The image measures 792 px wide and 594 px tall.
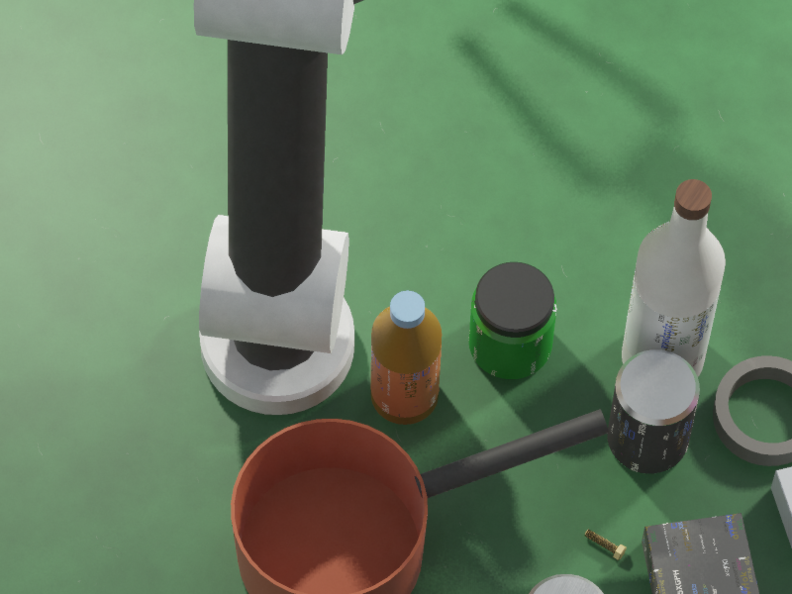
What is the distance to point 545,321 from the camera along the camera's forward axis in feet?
9.358

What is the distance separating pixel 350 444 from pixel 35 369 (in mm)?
311

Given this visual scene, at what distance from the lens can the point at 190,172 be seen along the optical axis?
3023mm

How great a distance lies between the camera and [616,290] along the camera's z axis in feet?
9.745

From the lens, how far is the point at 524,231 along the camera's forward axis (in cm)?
299.8

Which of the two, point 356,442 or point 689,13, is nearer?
point 356,442

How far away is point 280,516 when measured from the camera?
2.856 metres

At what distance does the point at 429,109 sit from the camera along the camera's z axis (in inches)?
120.41

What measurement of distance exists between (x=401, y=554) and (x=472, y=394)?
0.568ft

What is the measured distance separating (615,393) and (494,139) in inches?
13.65

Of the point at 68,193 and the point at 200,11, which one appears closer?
the point at 200,11

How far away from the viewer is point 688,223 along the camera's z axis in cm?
268.7

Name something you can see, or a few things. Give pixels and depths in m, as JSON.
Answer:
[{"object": "bottle", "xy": [405, 360], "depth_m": 2.794}, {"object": "jar", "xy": [512, 321], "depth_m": 2.845}]

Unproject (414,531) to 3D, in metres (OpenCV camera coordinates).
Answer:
(0.016, 0.208, 2.851)

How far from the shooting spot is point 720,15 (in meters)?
3.111

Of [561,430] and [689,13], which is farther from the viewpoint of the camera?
[689,13]

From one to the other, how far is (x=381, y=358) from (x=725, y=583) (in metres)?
0.358

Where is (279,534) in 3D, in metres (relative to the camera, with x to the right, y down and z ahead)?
(-0.103, 0.211, 2.848)
